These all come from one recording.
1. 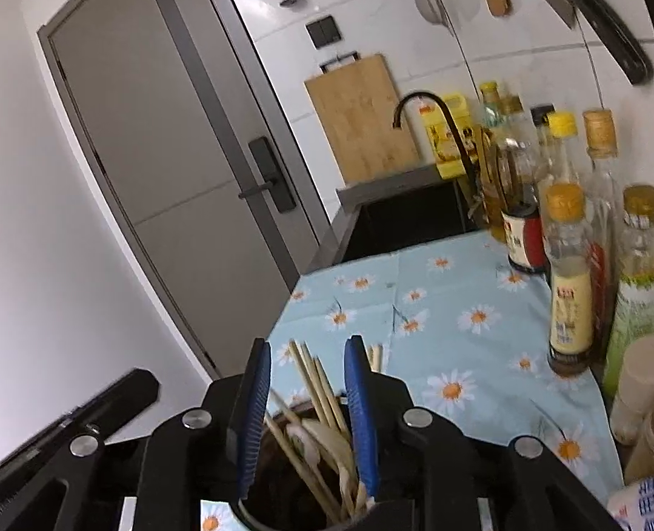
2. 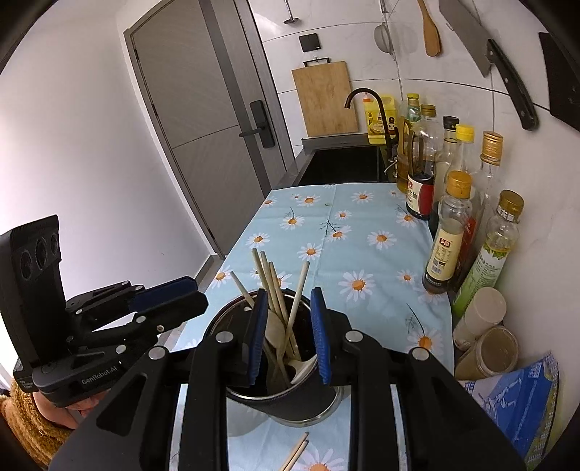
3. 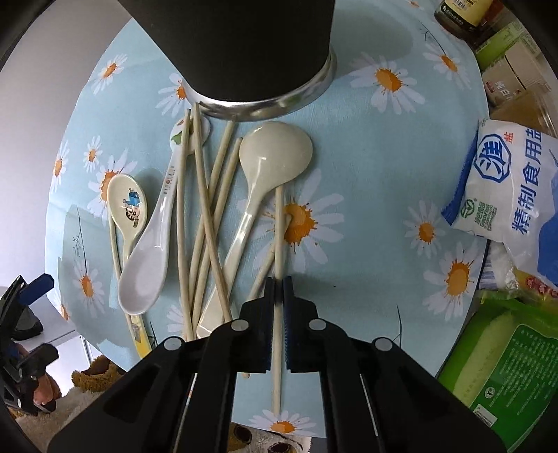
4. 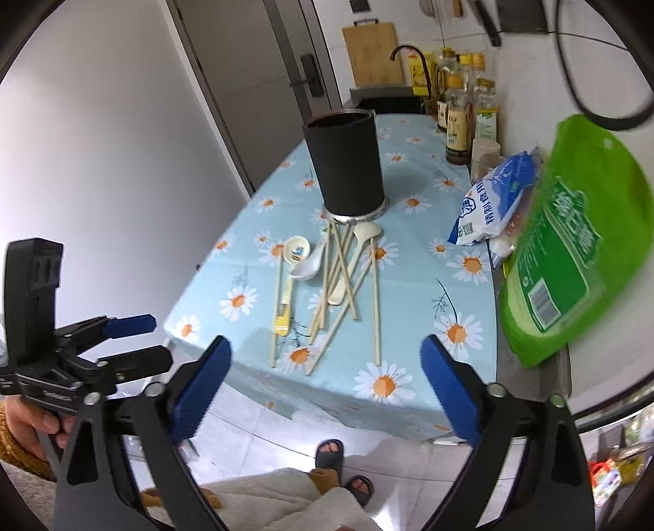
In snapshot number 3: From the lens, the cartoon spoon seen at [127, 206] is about 13.5 cm away.
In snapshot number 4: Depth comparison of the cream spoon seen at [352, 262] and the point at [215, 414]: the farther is the point at [215, 414].
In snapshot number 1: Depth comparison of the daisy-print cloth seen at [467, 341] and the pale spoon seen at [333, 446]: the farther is the daisy-print cloth.
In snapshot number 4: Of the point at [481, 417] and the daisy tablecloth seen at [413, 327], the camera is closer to the point at [481, 417].
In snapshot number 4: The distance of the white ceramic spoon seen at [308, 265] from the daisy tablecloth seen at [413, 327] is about 16.4 cm.
